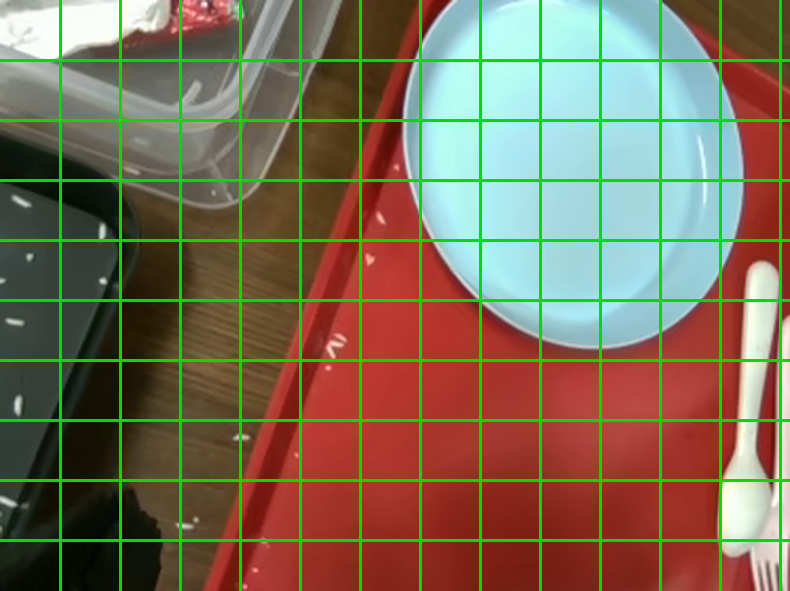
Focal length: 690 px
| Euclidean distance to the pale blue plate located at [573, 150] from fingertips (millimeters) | 269 |
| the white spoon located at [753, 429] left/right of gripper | right |
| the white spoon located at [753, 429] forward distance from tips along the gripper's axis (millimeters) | 226 |
